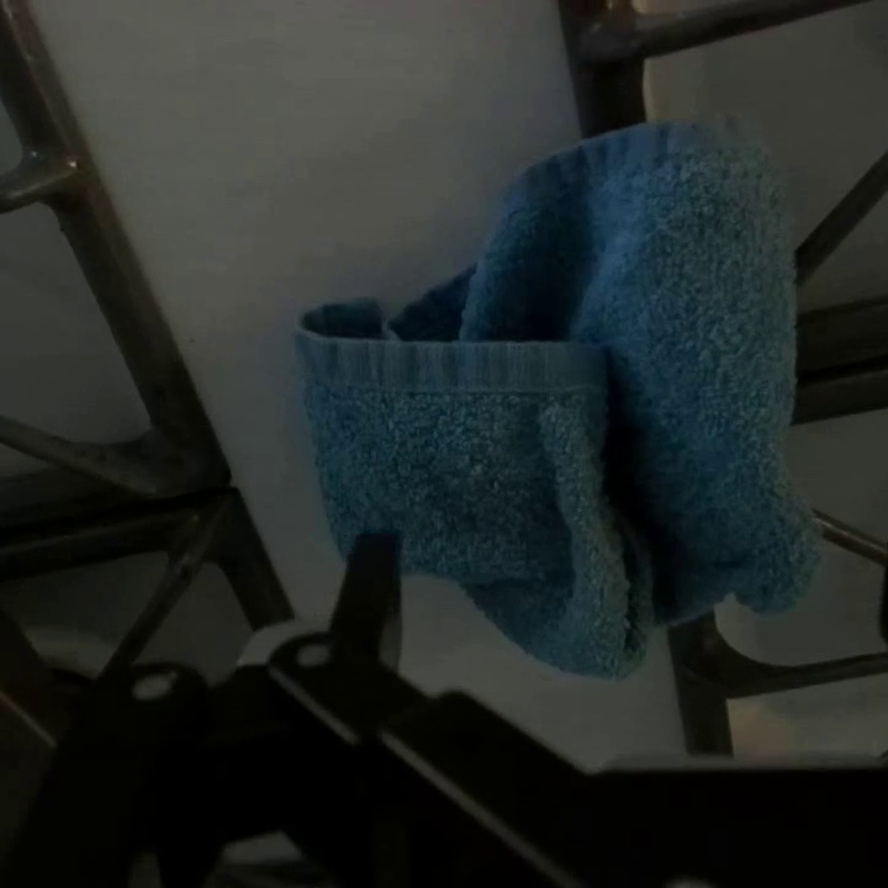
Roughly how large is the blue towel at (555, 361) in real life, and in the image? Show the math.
Physical size ≈ 15.0 cm
Endpoints: (520, 176), (615, 676)
Size in pixels = sqrt((615 - 520)^2 + (676 - 176)^2) = 509 px
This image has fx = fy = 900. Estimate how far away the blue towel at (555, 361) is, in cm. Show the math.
Distance from the camera = focal length * physical size / size in pixels = 900 * 15.0 / 509 = 26.5 cm
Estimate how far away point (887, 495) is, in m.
0.333
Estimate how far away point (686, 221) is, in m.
0.229
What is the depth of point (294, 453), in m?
0.323
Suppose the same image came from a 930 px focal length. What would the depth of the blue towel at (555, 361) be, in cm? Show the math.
Distance from the camera = focal length * physical size / size in pixels = 930 * 15.0 / 509 = 27.4 cm
